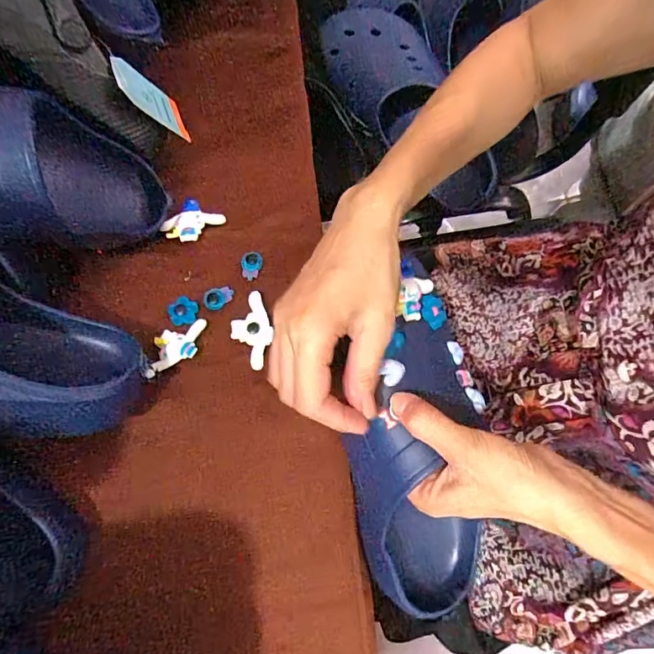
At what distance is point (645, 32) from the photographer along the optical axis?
0.281 meters

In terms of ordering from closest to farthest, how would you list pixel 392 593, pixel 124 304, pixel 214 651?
pixel 214 651
pixel 392 593
pixel 124 304

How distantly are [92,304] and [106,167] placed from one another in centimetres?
11.2

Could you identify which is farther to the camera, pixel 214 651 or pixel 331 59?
pixel 331 59

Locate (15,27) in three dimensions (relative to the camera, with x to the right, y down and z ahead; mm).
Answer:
(-222, -214, 335)

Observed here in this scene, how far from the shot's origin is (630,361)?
30.4 cm

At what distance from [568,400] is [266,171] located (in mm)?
337

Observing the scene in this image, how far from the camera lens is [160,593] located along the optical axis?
1.136 feet

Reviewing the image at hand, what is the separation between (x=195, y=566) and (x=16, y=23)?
1.372 ft

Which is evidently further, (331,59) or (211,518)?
(331,59)

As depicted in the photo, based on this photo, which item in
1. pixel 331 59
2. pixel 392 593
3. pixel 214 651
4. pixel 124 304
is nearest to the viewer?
pixel 214 651

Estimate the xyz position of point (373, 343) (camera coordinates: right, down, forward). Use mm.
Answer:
(27, 10, 273)

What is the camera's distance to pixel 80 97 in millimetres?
362

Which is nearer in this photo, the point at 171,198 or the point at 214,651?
the point at 214,651

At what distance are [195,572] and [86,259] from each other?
26.2 cm

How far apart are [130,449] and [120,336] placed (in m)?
0.091

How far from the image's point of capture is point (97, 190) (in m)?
0.378

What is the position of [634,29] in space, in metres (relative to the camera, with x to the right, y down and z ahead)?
(0.184, -0.179, 0.282)

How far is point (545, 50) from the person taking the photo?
1.022 ft

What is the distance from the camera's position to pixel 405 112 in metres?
0.620

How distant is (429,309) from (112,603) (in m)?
0.311

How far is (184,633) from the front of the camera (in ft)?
1.097
